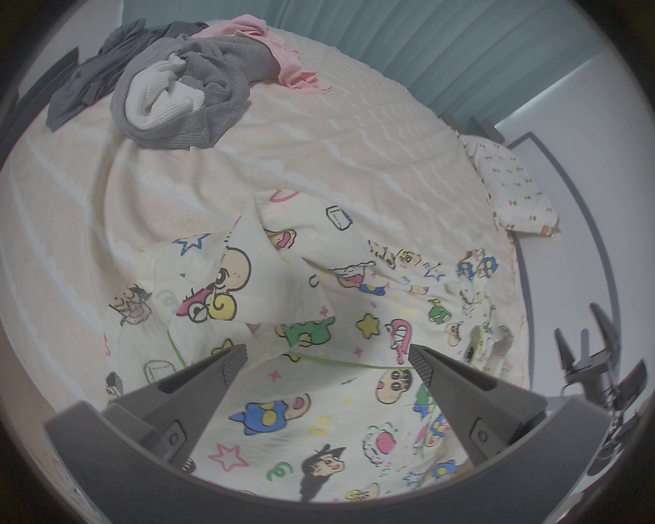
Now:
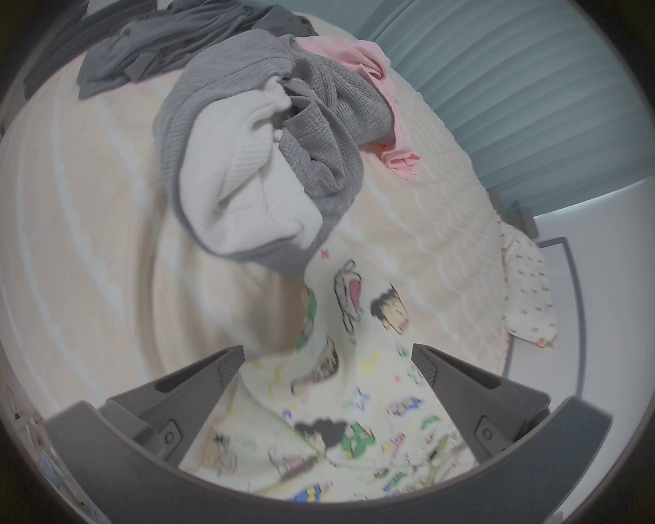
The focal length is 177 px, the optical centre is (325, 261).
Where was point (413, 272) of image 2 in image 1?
[331, 141]
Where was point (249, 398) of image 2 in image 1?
[167, 236]
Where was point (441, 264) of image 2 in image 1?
[371, 141]
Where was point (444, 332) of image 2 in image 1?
[402, 195]
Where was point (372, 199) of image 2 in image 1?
[273, 103]
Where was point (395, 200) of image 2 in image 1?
[299, 102]
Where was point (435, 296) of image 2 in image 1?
[372, 162]
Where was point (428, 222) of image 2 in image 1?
[344, 114]
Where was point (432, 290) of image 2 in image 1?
[365, 157]
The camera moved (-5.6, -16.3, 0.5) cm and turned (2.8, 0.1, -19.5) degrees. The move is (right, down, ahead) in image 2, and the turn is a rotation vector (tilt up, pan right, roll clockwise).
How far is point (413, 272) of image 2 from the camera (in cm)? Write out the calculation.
Match in image 1: (331, 141)
Lens distortion: too large to triangulate
Estimated depth ~ 22.6 cm
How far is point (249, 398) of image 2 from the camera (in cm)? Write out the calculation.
Match in image 1: (167, 236)
Lens distortion: too large to triangulate
Estimated depth ~ 11.0 cm
